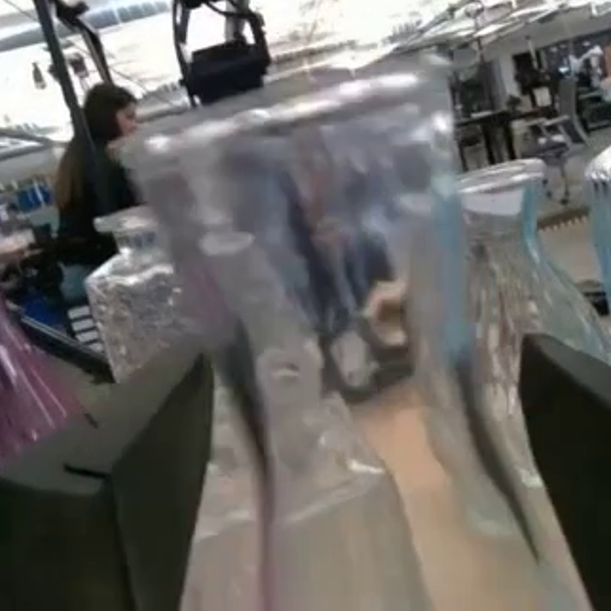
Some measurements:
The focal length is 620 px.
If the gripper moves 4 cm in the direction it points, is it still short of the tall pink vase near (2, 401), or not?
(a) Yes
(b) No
a
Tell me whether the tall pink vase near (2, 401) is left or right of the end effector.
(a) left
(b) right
a
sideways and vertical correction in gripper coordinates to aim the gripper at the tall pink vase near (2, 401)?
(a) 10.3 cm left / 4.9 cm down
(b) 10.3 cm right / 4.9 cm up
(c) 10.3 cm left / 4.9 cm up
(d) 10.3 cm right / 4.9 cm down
a
